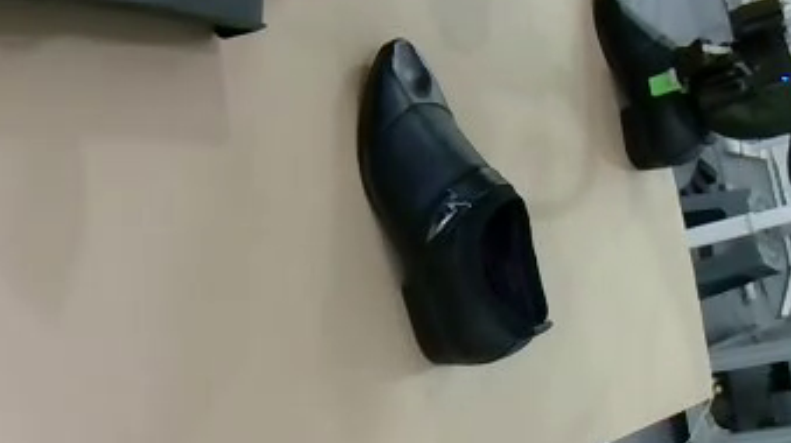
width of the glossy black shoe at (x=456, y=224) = 10.4 cm
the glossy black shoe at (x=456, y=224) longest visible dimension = 26.8 cm
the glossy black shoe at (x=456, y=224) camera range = 61.9 cm
